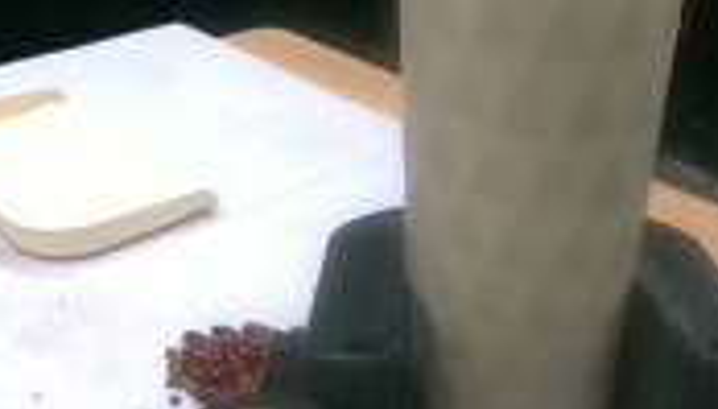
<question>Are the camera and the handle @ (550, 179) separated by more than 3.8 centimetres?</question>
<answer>Yes</answer>
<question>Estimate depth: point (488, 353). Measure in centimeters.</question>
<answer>8.4</answer>
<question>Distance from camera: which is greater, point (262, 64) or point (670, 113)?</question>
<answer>point (670, 113)</answer>
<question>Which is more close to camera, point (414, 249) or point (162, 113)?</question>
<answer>point (414, 249)</answer>
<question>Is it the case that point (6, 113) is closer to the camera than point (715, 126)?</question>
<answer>Yes</answer>
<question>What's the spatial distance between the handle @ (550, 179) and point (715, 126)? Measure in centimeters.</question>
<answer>215.8</answer>
